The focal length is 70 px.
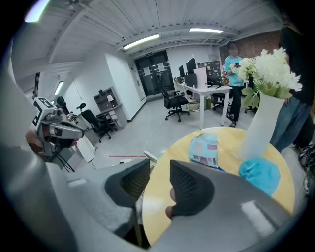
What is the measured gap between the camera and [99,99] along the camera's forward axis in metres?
2.03

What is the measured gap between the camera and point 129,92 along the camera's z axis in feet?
8.75

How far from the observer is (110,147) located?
159.8 centimetres

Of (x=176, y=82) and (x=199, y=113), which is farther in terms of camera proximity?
(x=176, y=82)

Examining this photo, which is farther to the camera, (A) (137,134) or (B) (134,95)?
(B) (134,95)

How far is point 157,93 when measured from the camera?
430.4 cm

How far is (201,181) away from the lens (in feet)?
0.18

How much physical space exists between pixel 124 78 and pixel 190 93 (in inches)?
98.34

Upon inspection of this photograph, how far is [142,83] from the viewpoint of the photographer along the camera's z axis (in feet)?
13.31

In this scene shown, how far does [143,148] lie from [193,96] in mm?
1871

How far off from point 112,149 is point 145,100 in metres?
3.42

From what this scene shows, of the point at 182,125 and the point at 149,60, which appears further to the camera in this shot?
the point at 149,60

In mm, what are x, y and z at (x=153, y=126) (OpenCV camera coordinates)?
(-153, 56, 1926)

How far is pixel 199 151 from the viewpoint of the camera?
262mm

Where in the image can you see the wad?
(259, 174)

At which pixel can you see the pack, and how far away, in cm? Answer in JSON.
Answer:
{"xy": [204, 150], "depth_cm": 26.3}

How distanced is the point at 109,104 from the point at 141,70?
293.9cm

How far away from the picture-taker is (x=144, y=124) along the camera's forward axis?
82.58 inches

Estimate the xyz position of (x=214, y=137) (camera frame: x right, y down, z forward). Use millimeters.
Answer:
(251, 66, 290)
